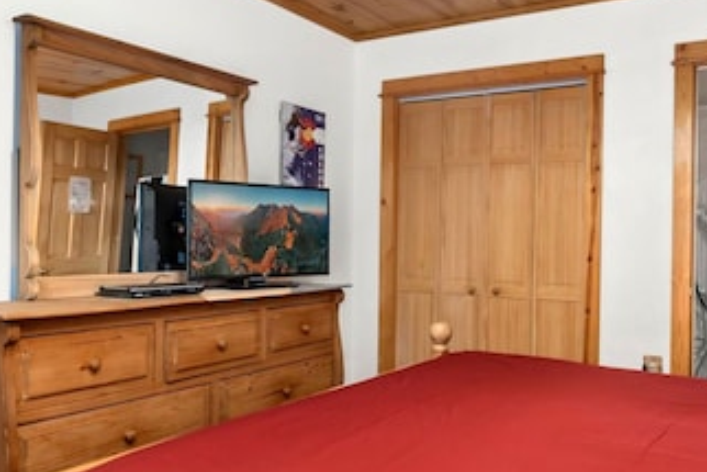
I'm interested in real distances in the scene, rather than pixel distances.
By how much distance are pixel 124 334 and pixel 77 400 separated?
0.26m

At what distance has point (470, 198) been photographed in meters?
3.93

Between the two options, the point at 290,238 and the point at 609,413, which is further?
the point at 290,238

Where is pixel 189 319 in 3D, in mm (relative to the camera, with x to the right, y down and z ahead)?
(-625, 327, 2616)

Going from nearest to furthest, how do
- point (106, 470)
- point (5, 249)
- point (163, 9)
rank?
point (106, 470), point (5, 249), point (163, 9)

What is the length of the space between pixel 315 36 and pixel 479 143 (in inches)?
46.9

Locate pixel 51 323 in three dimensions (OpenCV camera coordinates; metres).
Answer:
(-0.94, 0.28, 2.16)

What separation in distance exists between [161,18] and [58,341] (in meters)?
1.61

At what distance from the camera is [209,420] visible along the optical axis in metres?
2.69

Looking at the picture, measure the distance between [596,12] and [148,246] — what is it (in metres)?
2.61

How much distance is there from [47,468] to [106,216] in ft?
3.51

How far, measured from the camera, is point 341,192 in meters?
4.21

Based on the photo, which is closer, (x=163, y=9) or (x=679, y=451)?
(x=679, y=451)

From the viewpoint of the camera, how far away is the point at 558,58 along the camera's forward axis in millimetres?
3552

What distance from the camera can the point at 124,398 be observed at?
93.5 inches

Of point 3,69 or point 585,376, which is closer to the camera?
point 585,376

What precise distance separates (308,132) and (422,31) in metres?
0.98

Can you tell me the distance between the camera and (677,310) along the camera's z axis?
10.1 feet

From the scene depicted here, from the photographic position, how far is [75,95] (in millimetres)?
2764

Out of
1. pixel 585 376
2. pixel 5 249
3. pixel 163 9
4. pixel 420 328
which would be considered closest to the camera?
pixel 585 376

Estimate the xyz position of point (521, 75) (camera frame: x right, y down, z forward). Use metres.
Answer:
(0.98, -0.92, 3.66)

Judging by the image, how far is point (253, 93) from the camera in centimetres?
356

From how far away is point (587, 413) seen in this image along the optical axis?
1.56m
